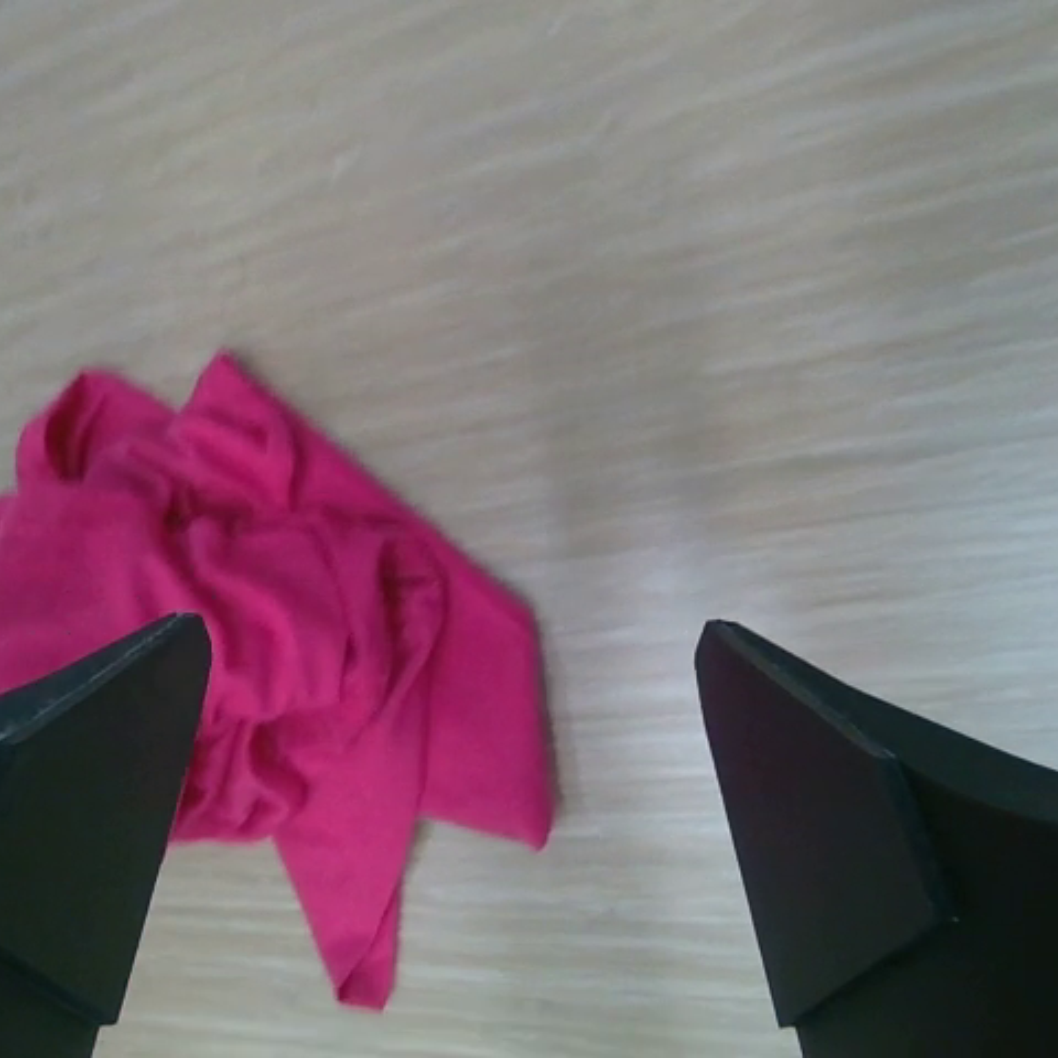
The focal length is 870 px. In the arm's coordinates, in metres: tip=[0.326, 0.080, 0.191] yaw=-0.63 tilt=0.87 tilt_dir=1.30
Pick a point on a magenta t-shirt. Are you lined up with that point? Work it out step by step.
Magenta t-shirt: pixel (239, 640)
Going straight down, the gripper lands at: (642, 545)
Offset right in the image ≈ -0.135 m
Offset up in the image ≈ -0.037 m
Image right, in the arm's axes = (cos(yaw), sin(yaw)) = (cos(-0.63), sin(-0.63)) = (0.808, -0.589)
Image up, in the arm's axes = (-sin(yaw), cos(yaw)) = (0.589, 0.808)
Move = offset right * image right + offset up * image up = -0.135 * (0.808, -0.589) + (-0.037) * (0.589, 0.808) = (-0.131, 0.050) m
Goal = tip + move = (0.326, 0.080) + (-0.131, 0.050) = (0.195, 0.130) m
Distance to move = sqrt((-0.131)^2 + 0.050^2) = 0.140 m
Lined up (within 0.02 m)? 0.140 >= 0.02, so no
